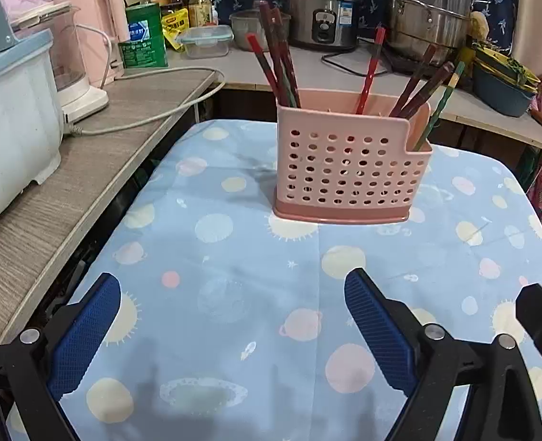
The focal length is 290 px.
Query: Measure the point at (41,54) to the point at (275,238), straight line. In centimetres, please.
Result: 34.8 cm.
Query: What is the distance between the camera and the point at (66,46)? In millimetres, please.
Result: 370 mm.
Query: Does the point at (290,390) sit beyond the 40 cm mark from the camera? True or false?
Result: False.
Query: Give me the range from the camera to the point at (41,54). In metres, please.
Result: 0.209 m.
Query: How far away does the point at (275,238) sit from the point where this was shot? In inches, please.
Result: 13.4 in.
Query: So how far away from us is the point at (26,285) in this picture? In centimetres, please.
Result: 20.0 cm.
